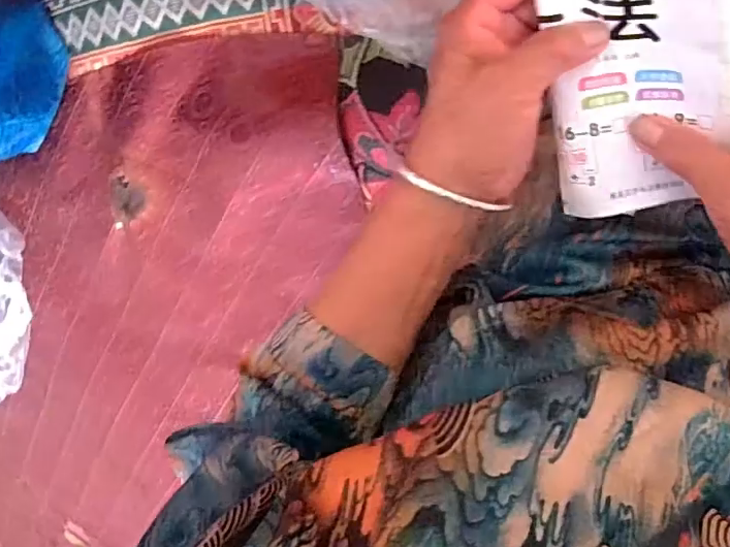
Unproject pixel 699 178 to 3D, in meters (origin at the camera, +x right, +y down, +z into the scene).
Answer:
(0.154, -0.046, 0.264)

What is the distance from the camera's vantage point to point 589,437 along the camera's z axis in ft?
0.698

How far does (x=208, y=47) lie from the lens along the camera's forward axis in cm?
45.0

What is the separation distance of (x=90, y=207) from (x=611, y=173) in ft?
1.412

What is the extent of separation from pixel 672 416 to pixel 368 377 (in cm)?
15.1

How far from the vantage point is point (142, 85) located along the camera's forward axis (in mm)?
467

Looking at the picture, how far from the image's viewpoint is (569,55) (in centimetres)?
25.5

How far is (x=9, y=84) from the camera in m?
0.431

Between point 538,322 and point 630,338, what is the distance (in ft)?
0.157

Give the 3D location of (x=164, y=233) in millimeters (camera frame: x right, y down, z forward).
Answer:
(-170, -34, 518)

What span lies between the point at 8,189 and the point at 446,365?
18.23 inches

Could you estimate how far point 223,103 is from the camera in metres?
0.463

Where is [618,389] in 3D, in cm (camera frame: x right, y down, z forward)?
(9.5, 4.3, 22.2)

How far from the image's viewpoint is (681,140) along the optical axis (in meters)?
0.267

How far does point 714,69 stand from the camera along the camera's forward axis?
0.243 m

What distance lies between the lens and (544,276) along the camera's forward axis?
32.7 cm
